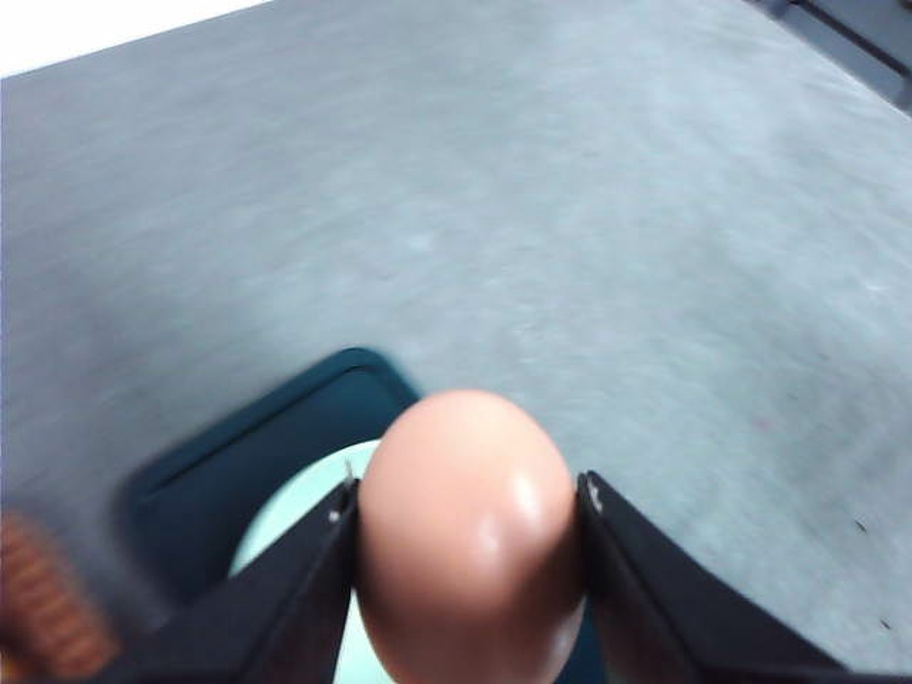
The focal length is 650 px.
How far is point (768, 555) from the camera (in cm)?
38.8
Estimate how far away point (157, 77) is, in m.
0.50
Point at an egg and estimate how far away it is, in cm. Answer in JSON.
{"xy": [470, 573], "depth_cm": 9.6}
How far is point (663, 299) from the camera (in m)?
0.48
